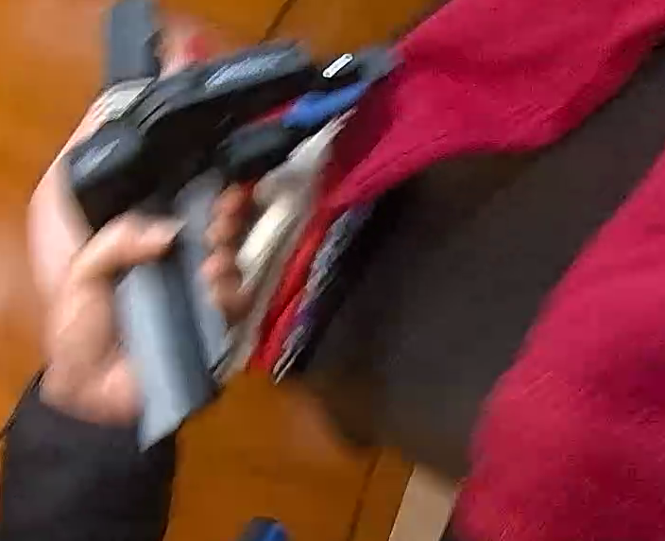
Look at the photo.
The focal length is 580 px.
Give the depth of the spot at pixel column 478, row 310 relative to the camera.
About 28.9 centimetres
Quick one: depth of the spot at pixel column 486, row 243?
About 31.3 centimetres
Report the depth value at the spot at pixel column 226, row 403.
About 110.5 centimetres
